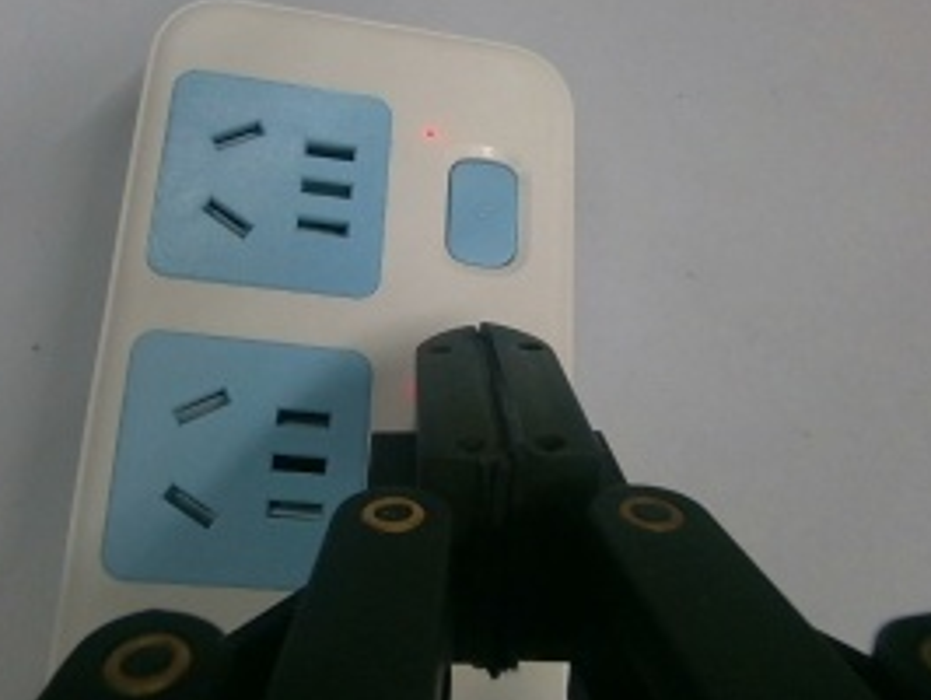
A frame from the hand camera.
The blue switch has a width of 0.4 inches.
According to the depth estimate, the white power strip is 4.4 inches from the camera.
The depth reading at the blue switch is 4.9 inches.
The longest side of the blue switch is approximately 0.7 inches.
